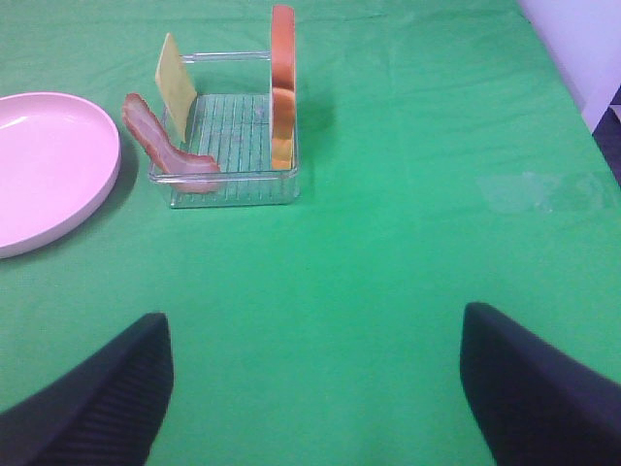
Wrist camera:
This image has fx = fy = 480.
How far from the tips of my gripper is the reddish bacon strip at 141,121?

13.7 in

